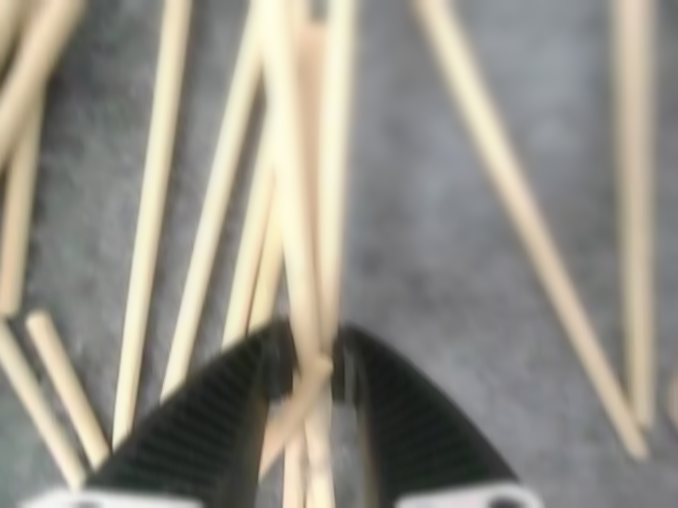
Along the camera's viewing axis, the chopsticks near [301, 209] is 121 mm out.
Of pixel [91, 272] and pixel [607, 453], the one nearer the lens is pixel [91, 272].
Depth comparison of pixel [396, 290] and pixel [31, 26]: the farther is pixel [396, 290].
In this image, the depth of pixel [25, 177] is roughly 129 mm.
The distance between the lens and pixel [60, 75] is 124 mm.
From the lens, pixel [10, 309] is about 143 mm away.
